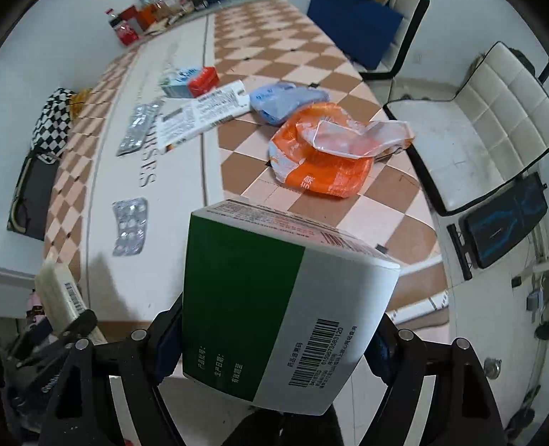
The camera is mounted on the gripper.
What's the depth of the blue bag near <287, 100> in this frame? 0.217 metres or so.
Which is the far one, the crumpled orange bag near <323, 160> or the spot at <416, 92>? The spot at <416, 92> is more distant.
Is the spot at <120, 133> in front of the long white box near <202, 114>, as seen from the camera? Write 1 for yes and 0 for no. 0
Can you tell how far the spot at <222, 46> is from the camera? It's roughly 0.349 metres from the lens.
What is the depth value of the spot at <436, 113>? Approximately 0.609 metres.
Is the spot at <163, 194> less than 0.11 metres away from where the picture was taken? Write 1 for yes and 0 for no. 0
